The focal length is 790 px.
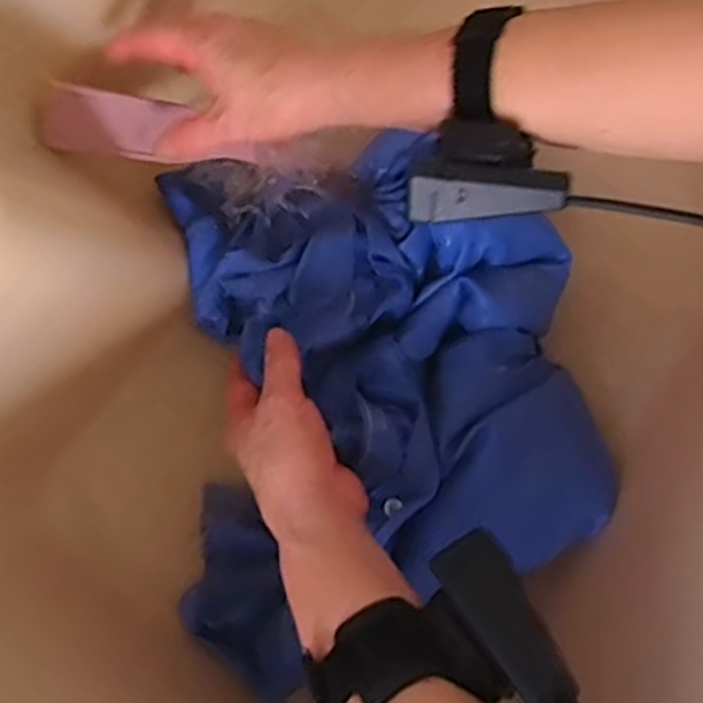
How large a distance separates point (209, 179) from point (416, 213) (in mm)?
227

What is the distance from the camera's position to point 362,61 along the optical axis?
367mm

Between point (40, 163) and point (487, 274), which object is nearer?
point (40, 163)

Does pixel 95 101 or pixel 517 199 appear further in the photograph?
pixel 95 101

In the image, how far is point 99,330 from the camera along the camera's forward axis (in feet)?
1.501

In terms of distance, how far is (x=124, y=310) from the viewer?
1.516ft

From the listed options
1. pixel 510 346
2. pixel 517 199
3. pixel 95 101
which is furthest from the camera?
pixel 510 346

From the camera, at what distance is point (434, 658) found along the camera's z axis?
0.360 metres

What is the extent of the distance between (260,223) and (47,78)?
0.158 meters

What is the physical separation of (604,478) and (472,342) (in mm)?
114

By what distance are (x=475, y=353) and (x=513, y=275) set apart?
61mm

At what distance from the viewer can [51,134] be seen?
0.439 meters

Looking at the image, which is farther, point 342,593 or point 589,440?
point 589,440

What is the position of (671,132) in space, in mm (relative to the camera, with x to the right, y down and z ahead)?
(127, -89, 313)

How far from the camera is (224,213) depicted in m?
0.518

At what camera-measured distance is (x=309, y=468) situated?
412mm

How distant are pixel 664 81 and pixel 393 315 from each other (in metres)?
0.247

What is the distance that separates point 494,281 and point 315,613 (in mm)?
227

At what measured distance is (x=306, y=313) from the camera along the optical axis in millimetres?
508

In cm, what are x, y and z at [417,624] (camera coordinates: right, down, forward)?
(2.7, 11.1, 36.7)

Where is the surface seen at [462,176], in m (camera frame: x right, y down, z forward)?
(0.049, -0.079, 0.349)

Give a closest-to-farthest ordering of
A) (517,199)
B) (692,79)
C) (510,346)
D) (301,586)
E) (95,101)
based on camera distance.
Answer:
(692,79), (517,199), (301,586), (95,101), (510,346)

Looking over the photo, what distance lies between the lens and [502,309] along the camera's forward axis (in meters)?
0.495
